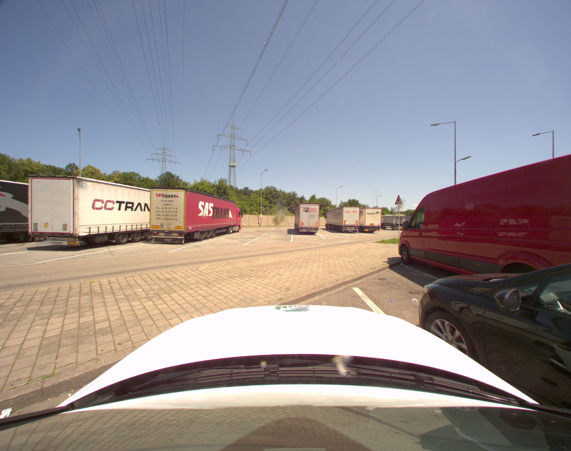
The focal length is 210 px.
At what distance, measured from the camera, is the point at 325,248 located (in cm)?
1313

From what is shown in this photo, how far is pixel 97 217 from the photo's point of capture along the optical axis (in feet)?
41.4

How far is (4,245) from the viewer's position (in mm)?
13384

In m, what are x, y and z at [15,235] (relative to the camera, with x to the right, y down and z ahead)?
(-18.35, 0.73, 14.32)

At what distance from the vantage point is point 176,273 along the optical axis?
6021mm

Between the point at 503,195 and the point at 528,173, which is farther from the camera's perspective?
the point at 503,195

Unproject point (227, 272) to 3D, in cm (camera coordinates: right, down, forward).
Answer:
(-182, 138, 624)

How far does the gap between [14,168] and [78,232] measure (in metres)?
103

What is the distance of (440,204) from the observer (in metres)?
6.00

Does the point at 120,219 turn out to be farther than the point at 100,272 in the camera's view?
Yes

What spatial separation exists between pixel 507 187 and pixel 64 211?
17640 millimetres

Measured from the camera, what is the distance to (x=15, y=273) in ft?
22.8

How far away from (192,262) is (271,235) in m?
17.1

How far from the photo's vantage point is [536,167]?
3541mm

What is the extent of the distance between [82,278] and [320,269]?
683 centimetres

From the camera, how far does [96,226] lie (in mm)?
12592

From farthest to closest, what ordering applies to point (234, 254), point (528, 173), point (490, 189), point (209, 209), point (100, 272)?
point (209, 209), point (234, 254), point (100, 272), point (490, 189), point (528, 173)

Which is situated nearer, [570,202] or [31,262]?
[570,202]

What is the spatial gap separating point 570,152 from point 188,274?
25.6 ft

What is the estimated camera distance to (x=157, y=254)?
11044 millimetres

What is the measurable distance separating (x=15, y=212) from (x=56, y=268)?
1163 cm

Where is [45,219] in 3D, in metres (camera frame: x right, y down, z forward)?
(-13.12, -0.24, 11.49)

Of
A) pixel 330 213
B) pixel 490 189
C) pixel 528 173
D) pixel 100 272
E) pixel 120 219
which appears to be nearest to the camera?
pixel 528 173
